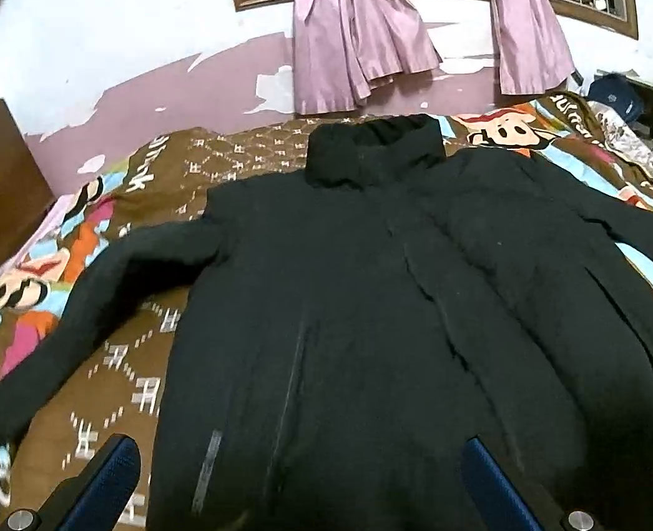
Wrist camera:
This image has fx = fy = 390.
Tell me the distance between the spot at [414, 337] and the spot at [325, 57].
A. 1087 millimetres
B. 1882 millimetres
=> A. 1087 millimetres
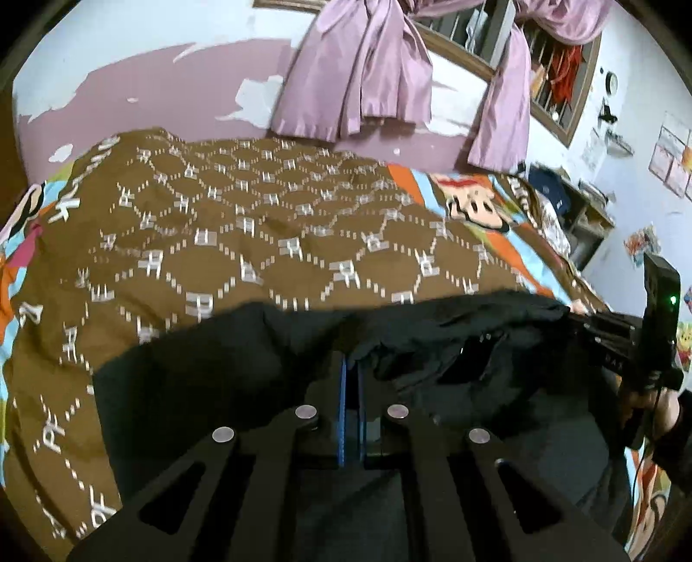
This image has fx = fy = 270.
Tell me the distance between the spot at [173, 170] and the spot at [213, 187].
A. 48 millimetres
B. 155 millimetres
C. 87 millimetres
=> C. 87 millimetres
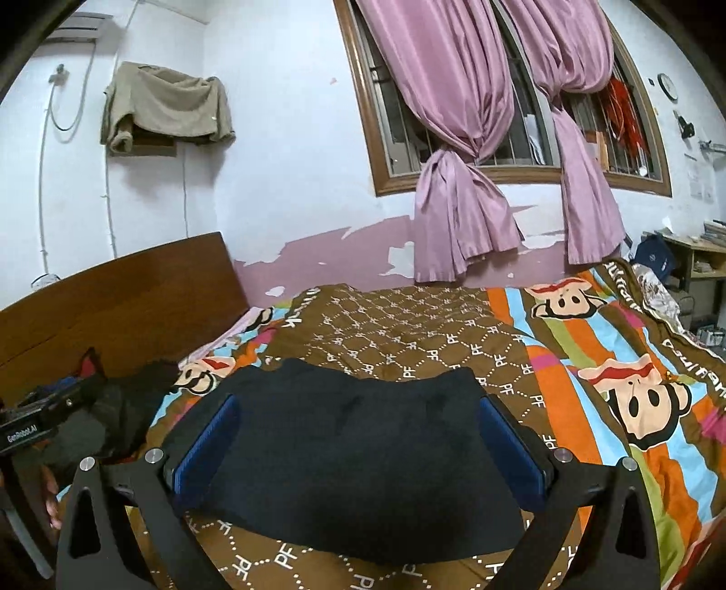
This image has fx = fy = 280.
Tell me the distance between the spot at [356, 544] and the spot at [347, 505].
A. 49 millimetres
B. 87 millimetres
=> A. 49 millimetres
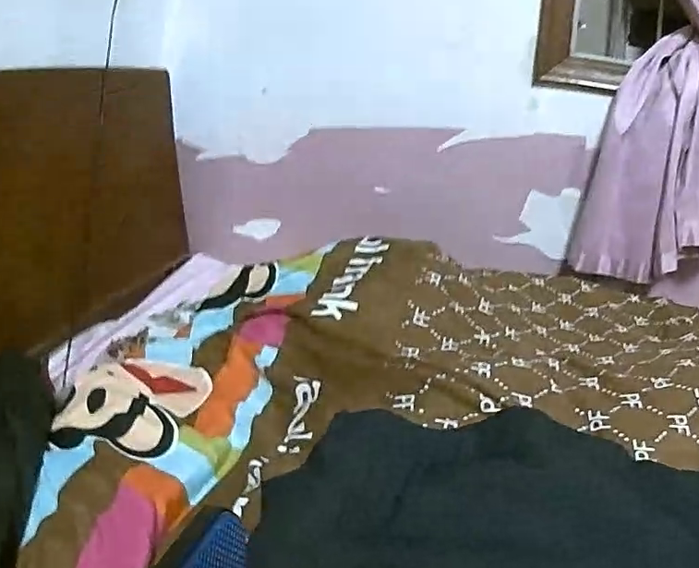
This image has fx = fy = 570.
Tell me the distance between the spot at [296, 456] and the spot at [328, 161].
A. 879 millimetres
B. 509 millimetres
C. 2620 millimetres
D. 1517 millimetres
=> A. 879 millimetres
